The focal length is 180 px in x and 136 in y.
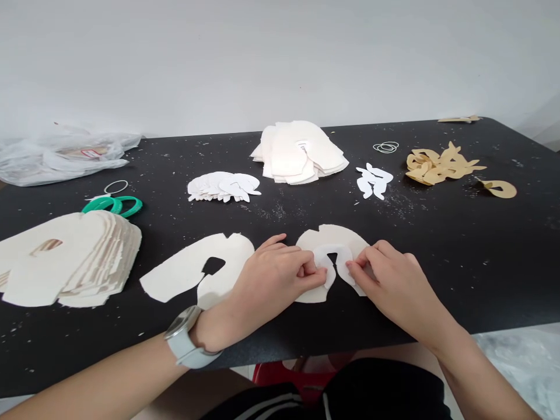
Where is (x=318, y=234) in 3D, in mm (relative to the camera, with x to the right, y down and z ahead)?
(61, 50, 282)

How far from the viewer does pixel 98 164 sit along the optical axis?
1.442 feet

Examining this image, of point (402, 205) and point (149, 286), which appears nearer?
point (149, 286)

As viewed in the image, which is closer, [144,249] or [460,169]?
[144,249]

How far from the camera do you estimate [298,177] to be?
35.4 cm

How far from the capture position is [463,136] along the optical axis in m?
0.42

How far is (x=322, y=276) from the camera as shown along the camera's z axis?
22.5cm

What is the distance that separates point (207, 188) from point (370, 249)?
0.999ft

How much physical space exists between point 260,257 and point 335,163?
28.3 centimetres

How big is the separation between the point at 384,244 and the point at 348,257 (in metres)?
0.06

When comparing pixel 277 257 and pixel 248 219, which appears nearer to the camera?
pixel 277 257

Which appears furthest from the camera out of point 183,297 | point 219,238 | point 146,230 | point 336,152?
point 336,152

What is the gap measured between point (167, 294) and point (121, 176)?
0.36 meters

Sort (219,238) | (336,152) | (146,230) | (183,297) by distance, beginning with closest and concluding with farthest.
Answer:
(183,297)
(219,238)
(146,230)
(336,152)

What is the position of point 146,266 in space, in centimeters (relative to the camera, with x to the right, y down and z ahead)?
(-18.8, 10.8, 28.4)

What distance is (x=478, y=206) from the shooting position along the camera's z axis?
289mm

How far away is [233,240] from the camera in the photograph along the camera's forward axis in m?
0.29

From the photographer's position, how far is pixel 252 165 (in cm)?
41.9

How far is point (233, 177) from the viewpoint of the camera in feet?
1.22

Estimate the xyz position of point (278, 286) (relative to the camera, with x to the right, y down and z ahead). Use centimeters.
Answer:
(-0.1, 10.5, 19.1)

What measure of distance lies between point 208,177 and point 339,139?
1.136 ft

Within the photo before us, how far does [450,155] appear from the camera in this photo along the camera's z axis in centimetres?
36.8

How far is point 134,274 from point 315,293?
9.95 inches
